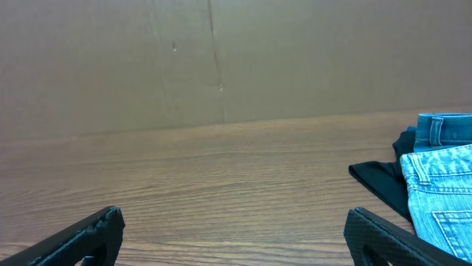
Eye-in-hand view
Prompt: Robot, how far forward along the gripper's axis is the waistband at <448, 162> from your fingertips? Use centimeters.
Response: 19.8 centimeters

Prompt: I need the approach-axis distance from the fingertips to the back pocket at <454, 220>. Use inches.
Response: 5.2 inches

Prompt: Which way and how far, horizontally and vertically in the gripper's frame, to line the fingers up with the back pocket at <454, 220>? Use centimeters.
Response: 24.6 centimeters right, 12.9 centimeters down

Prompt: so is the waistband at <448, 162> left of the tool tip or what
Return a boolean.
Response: false

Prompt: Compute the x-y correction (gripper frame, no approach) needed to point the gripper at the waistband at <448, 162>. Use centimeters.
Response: 28.0 centimeters right, 9.4 centimeters down

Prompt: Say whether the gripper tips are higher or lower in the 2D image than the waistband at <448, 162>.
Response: lower

